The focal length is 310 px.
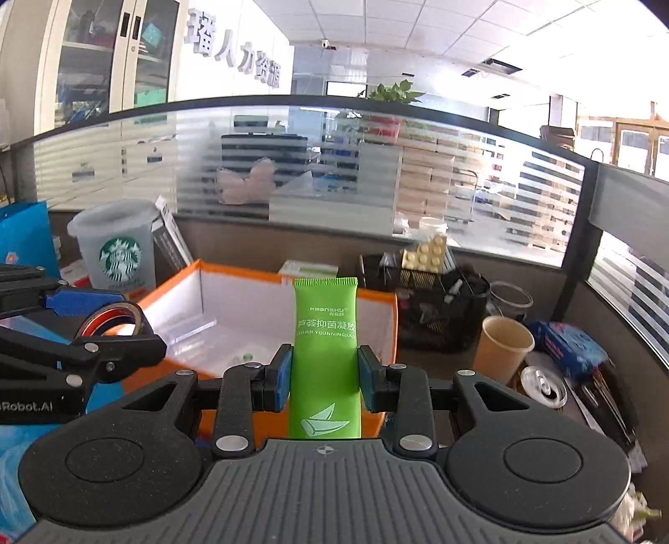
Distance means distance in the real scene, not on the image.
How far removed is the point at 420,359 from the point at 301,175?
0.343 metres

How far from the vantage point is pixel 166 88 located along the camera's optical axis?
114.2cm

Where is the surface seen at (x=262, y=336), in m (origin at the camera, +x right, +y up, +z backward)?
(-0.089, -0.087, -0.457)

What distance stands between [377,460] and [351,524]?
0.016 m

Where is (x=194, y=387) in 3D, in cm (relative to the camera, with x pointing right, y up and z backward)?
(-3.7, -3.2, -8.1)

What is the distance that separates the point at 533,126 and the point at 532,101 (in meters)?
0.467

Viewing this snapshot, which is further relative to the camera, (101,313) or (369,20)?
(369,20)

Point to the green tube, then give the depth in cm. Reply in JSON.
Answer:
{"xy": [325, 356], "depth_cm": 12.1}

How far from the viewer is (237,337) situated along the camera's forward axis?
1.462 ft

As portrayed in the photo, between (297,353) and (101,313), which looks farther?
(101,313)

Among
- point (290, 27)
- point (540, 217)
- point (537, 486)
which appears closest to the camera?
point (537, 486)

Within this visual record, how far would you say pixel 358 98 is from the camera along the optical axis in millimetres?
422

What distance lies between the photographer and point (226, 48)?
2.187 m

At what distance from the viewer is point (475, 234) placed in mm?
485

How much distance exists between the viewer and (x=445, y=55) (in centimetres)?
358.4

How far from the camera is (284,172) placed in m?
0.492

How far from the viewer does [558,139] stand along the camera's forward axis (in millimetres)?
3479

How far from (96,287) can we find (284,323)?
325 mm
